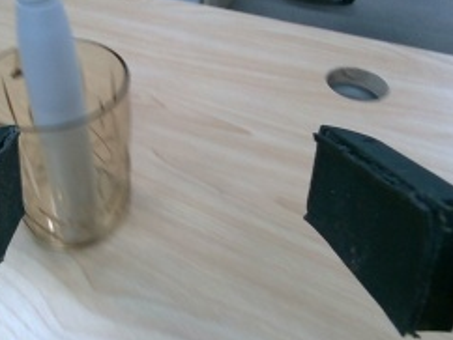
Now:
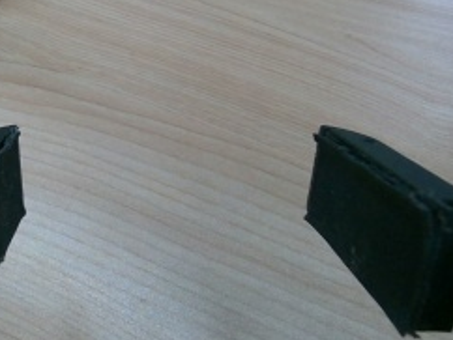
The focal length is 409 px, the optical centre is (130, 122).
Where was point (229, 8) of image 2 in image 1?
hidden
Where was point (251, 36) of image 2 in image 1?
hidden
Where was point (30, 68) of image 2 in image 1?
[172, 310]
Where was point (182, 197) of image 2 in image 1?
out of view
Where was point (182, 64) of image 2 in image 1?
[327, 313]
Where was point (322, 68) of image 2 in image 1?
out of view
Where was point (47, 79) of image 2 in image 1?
[192, 327]
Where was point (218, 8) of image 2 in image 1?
hidden
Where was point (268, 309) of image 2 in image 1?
out of view
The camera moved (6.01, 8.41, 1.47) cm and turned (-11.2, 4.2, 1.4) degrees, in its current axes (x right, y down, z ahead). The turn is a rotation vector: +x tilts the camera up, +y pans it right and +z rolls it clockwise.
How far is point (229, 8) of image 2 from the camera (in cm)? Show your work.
In image 1: hidden, so can't triangulate
Depth by eye ≈ 24.3 cm
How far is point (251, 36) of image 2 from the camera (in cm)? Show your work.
In image 1: hidden, so can't triangulate
Depth by eye ≈ 22.7 cm
